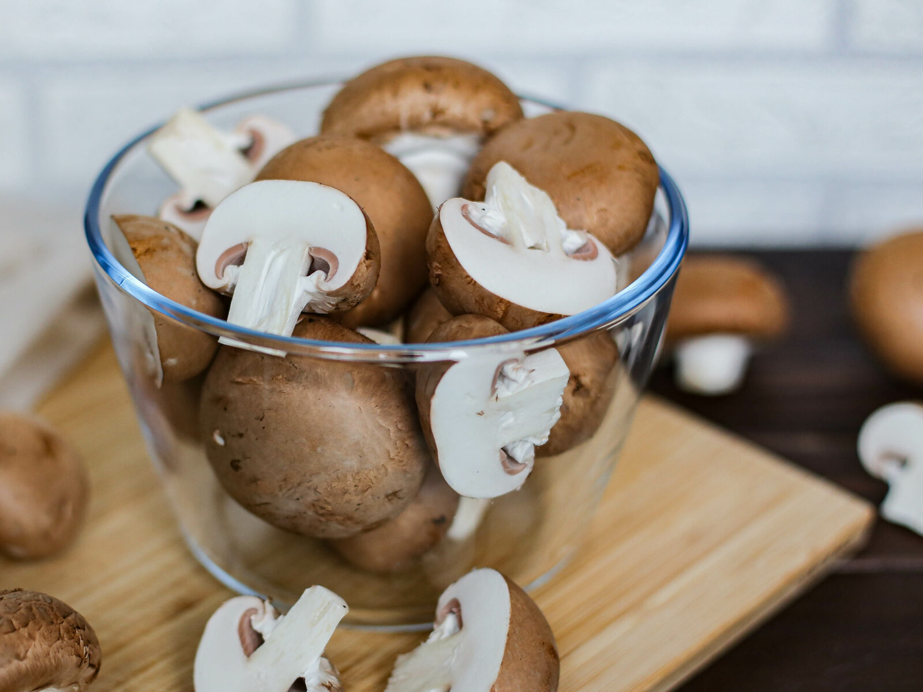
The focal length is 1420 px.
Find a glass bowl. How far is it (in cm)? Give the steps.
Position in the image: (477, 525)
Edge pixels: (117, 350), (616, 451)
Size in pixels = sqrt((616 - 117)^2 + (451 - 350)^2) = 509 px
Actual size ≈ 13.0 cm
Distance from the camera = focal length * actual size / size in pixels = 1420 * 13.0 / 509 = 36.3 cm
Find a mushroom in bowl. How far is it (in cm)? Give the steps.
Position in the image: (426, 116)
Edge pixels: (327, 107), (520, 118)
Size in pixels = sqrt((520 - 327)^2 + (118 - 107)^2) = 193 px
Actual size ≈ 5.1 cm
Distance from the camera = focal length * actual size / size in pixels = 1420 * 5.1 / 193 = 37.5 cm
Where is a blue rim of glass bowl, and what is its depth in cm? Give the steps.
Position in the image: (393, 352)
Edge pixels: (93, 255), (656, 292)
Size in pixels = sqrt((656 - 93)^2 + (292 - 255)^2) = 564 px
Actual size ≈ 12.7 cm
Distance from the camera = focal length * actual size / size in pixels = 1420 * 12.7 / 564 = 32.0 cm
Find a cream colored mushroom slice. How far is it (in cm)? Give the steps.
Position in the image: (515, 256)
Edge pixels: (430, 230), (615, 287)
Size in pixels = sqrt((615 - 430)^2 + (287 - 230)^2) = 194 px
Actual size ≈ 4.5 cm
Distance from the camera = focal length * actual size / size in pixels = 1420 * 4.5 / 194 = 32.9 cm
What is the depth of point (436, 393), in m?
0.304
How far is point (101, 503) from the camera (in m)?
0.416
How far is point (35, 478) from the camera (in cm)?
38.2
